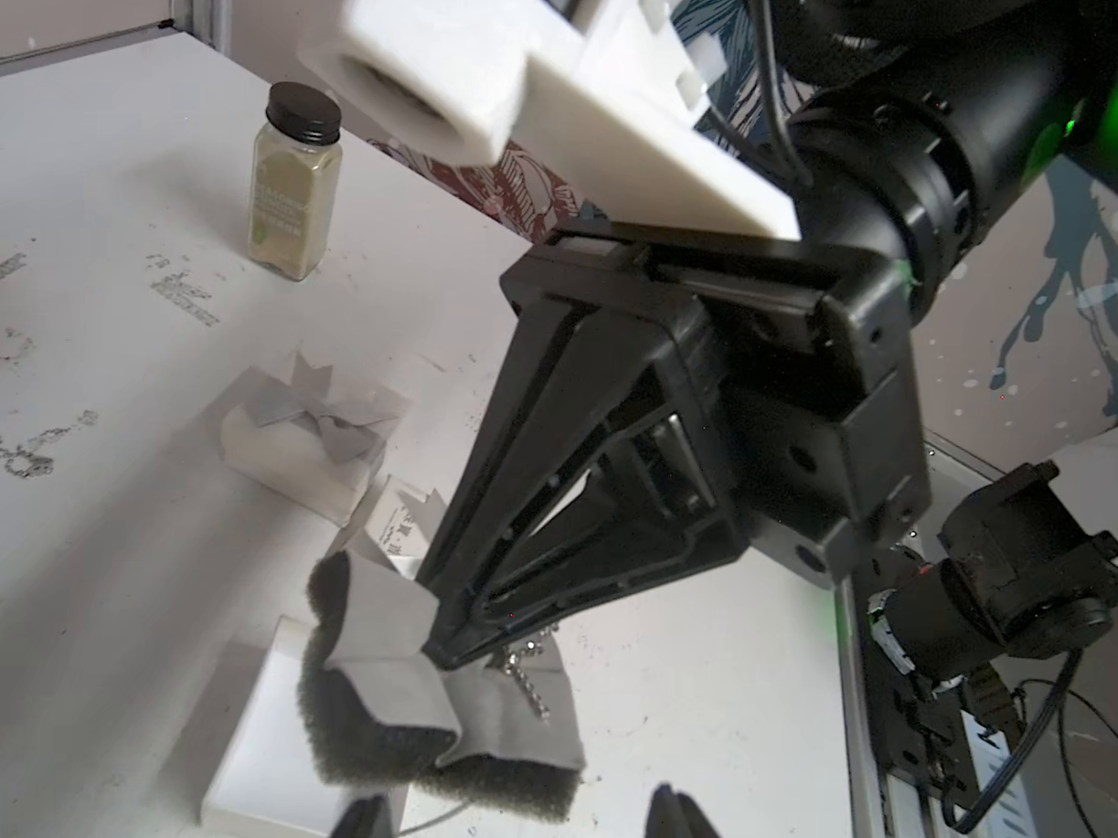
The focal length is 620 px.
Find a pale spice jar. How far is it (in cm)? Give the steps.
Location: (299, 150)
Edges: (253, 174), (335, 188)
Size in the image = sqrt((335 - 253)^2 + (188 - 174)^2) = 83 px
Real size ≈ 5.0 cm
Depth = focal length * real size / size in the image = 620 * 5.0 / 83 = 37.3 cm
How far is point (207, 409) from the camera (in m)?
0.344
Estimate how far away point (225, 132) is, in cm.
50.8
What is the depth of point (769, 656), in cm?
39.7
